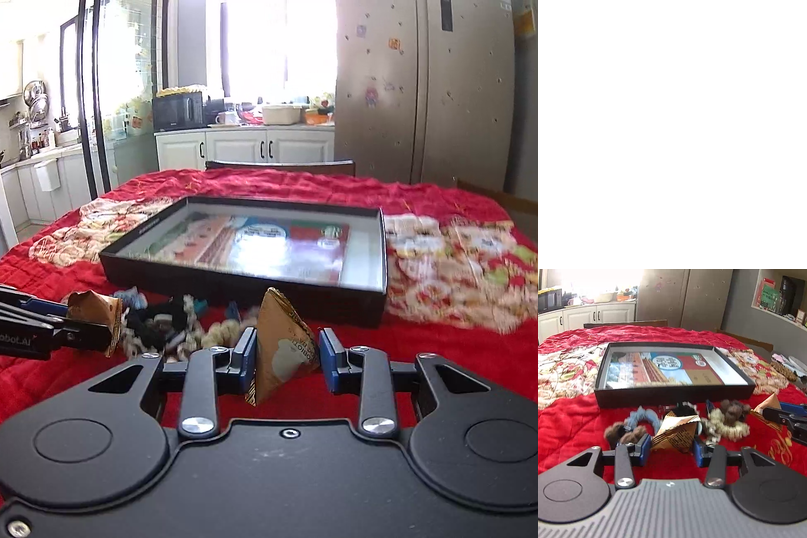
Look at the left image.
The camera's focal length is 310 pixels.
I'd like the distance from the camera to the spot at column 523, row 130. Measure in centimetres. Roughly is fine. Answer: 99 cm.
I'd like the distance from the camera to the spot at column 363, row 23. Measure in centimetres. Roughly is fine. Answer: 104 cm.
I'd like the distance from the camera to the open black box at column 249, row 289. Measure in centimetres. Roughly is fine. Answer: 28 cm.
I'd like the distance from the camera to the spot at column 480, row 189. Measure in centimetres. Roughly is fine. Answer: 66 cm.
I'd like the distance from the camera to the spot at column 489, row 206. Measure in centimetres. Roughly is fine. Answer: 52 cm.
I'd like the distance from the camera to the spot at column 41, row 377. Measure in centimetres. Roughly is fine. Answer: 21 cm.
